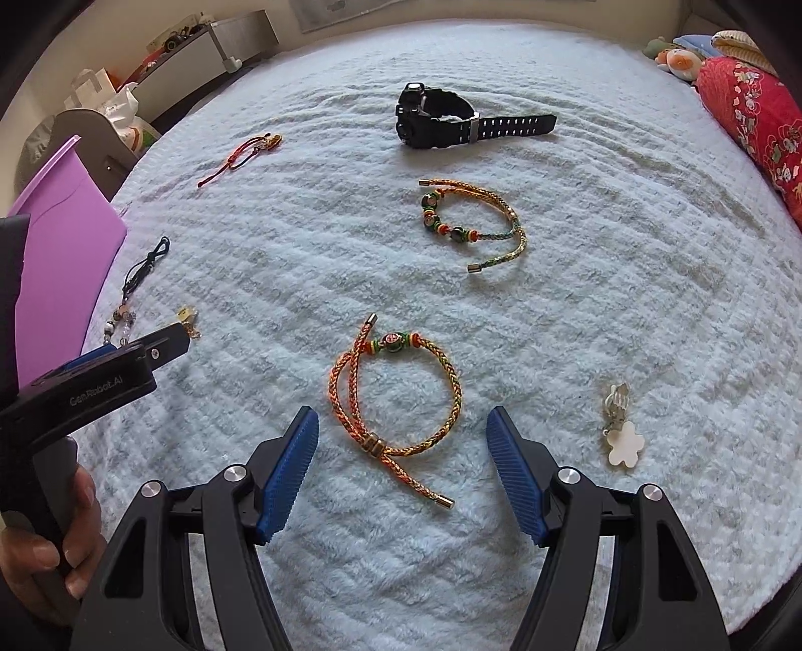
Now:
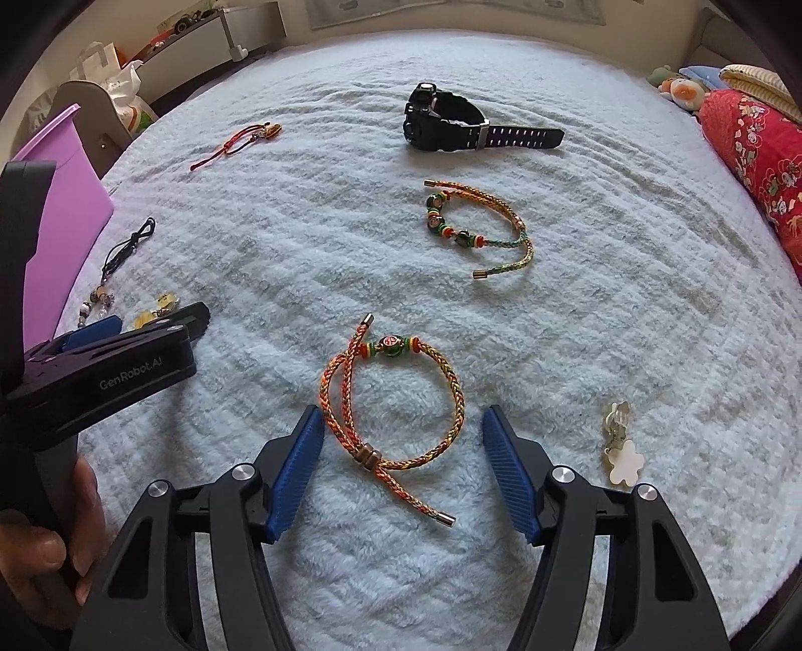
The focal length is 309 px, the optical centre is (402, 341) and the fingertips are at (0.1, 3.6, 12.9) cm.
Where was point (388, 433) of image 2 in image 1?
[391, 422]
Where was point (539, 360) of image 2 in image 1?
[536, 345]
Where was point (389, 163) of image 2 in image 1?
[385, 165]
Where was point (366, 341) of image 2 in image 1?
[370, 339]
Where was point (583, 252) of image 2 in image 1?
[578, 236]
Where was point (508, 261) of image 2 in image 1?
[502, 252]
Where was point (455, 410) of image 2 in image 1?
[453, 399]
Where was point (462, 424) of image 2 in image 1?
[460, 411]
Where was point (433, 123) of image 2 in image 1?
[424, 122]
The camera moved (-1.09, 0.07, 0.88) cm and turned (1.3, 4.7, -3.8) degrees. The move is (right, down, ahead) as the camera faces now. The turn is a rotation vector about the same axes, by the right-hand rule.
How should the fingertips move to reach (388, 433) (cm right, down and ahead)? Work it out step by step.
In image 1: (391, 422)
Lens distortion: small
Corrected for the turn = (391, 422) rotated by (-1.3, -4.7, 3.8) degrees = (360, 428)
Shift in x = 360 - 388 = -28 px
Pixels from centre = 360 - 402 = -42 px
Depth = (focal length * move right - pixels from centre * move ahead) / shift = (309 * (-1.09) - (-42) * 0.88) / (-28) = (-336.81 - (-36.96)) / (-28) = -299.85 / (-28) = 10.7 cm
Right of the camera = (x - centre x) * depth / focal length = (388 - 402) * 10.7 / 309 = -0.5 cm
Down from the camera = (y - centre y) * depth / focal length = (433 - 341) * 10.7 / 309 = 3.2 cm
From the fingertips = (right, down, depth) - fingertips = (-0.5, 3.2, 10.7) - (0.1, 3.6, 12.9) = (-0.6, -0.4, -2.2) cm
Between the fingers? yes
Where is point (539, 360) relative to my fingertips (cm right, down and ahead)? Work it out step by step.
In image 1: (536, 345)
Lens distortion: small
Corrected for the turn = (536, 345) rotated by (-1.3, -4.7, 3.8) degrees = (506, 360)
Shift in x = 506 - 539 = -33 px
Pixels from centre = 506 - 402 = 104 px
Depth = (focal length * move right - pixels from centre * move ahead) / shift = (309 * (-1.09) - 104 * 0.88) / (-33) = (-336.81 - 91.52) / (-33) = -428.33 / (-33) = 13.0 cm
Right of the camera: about 6.2 cm
Down from the camera: about 0.8 cm
From the fingertips = (right, down, depth) - fingertips = (6.2, 0.8, 13.0) - (0.1, 3.6, 12.9) = (6.1, -2.8, 0.1) cm
Between the fingers? no
